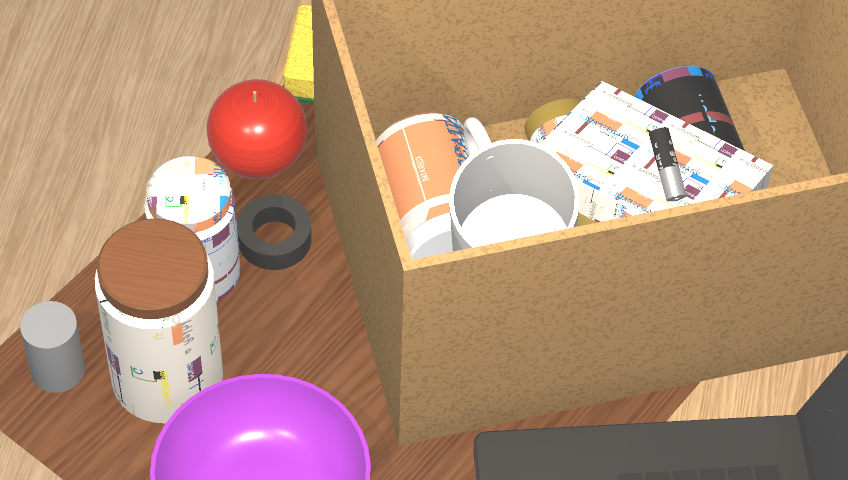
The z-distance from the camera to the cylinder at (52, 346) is 5 ft.
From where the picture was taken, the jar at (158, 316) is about 5 ft away.
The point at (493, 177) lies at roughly 5 ft from the camera.
